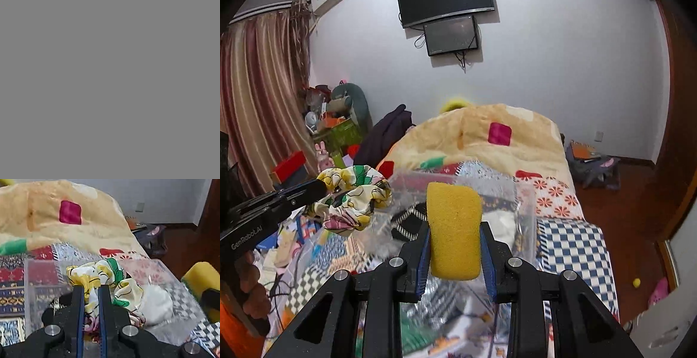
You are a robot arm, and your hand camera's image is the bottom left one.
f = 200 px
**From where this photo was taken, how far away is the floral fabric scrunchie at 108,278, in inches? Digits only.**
6.2

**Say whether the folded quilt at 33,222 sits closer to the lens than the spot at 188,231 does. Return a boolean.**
True

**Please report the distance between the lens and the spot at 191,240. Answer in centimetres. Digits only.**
209.9

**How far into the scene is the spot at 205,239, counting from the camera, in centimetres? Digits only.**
213.3

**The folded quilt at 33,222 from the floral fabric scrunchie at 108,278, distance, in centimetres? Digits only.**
55.1

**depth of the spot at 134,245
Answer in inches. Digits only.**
28.7

